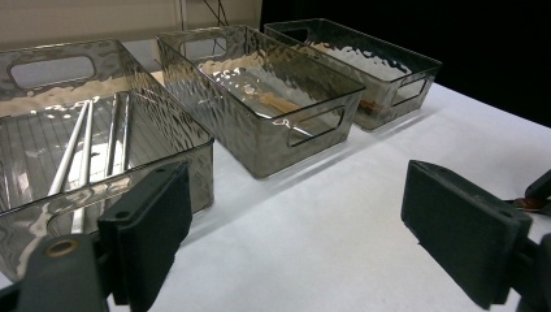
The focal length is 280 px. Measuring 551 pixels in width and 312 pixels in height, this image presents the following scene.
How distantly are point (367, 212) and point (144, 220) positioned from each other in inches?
9.79

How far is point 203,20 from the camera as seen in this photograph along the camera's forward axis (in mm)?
1273

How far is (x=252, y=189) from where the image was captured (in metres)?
0.29

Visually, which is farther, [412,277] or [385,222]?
[385,222]

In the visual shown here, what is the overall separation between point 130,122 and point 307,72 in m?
0.24

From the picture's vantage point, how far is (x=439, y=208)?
0.08 meters

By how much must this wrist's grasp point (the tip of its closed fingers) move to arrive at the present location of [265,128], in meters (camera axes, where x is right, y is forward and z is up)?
(-0.018, 0.144, 0.033)

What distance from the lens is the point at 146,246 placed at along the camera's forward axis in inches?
2.71

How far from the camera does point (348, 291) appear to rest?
0.22m

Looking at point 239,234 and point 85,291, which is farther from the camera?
point 239,234

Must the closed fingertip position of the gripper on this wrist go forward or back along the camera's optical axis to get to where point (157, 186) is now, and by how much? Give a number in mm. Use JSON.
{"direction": "back", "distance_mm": 33}

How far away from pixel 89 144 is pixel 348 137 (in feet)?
1.03

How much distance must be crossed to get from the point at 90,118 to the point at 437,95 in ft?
1.83

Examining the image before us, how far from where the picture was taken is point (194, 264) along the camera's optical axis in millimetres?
221

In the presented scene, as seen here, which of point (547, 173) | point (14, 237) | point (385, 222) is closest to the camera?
point (14, 237)

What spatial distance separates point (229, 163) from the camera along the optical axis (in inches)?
12.49

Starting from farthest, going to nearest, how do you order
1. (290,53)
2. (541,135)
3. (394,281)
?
(541,135), (290,53), (394,281)

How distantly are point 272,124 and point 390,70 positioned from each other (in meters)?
0.34

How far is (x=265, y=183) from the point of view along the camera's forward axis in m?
0.30

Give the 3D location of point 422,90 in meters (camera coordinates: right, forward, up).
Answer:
(0.224, 0.427, 0.100)

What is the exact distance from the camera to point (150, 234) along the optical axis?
0.233 feet

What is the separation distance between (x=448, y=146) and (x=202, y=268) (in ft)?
1.18

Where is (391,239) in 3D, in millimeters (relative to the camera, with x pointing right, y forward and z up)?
(107, 258, -77)

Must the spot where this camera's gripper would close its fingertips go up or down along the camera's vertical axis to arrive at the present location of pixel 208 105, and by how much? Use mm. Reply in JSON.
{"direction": "up", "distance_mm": 66}

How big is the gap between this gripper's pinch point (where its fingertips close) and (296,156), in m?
0.20

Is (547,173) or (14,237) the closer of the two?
(14,237)

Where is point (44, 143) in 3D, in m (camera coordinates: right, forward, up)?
(-0.253, 0.306, 0.014)
